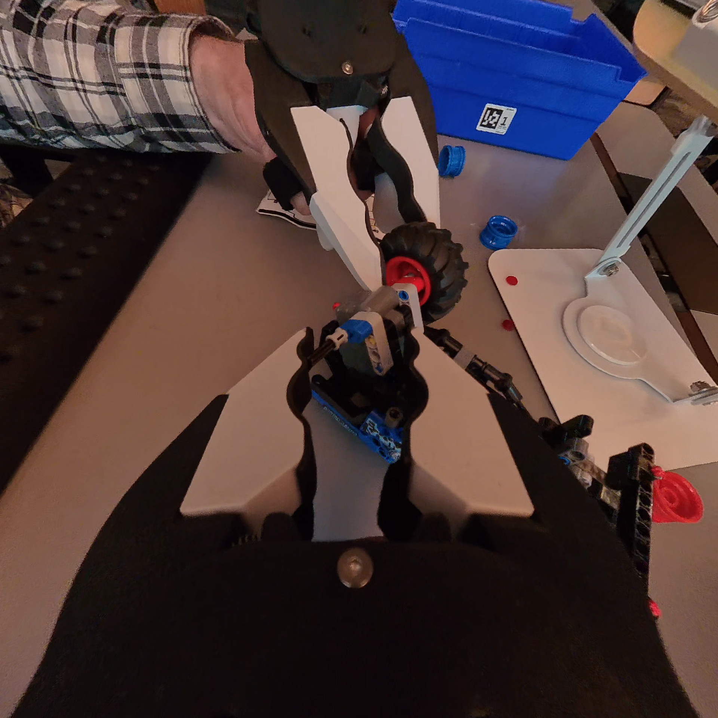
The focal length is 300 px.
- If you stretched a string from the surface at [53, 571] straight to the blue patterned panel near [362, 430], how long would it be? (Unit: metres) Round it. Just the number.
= 0.17
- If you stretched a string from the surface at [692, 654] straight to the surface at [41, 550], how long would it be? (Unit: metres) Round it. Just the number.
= 0.36
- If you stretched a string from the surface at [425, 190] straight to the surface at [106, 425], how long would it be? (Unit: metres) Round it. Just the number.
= 0.24
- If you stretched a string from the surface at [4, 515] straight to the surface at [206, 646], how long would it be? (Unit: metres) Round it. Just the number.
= 0.21
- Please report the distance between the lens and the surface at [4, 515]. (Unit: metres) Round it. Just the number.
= 0.16
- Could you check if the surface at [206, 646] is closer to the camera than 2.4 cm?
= no
